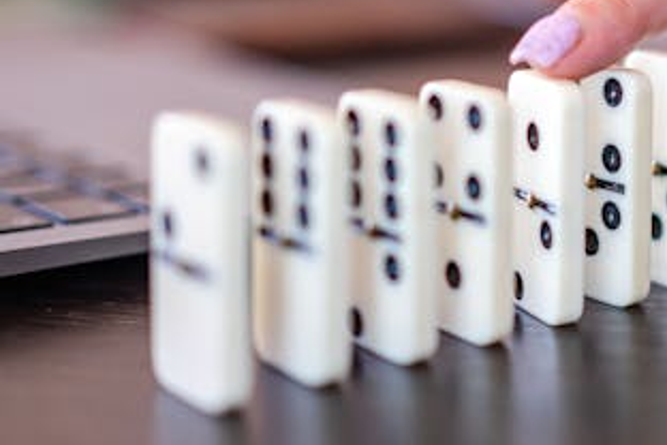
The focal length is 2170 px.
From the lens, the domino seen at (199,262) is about 12.6 in away.
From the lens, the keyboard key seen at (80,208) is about 15.3 in away.
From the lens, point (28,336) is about 13.9 in away.
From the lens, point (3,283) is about 14.8 in away.
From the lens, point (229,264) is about 12.5 in away.
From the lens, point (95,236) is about 14.8 in away.
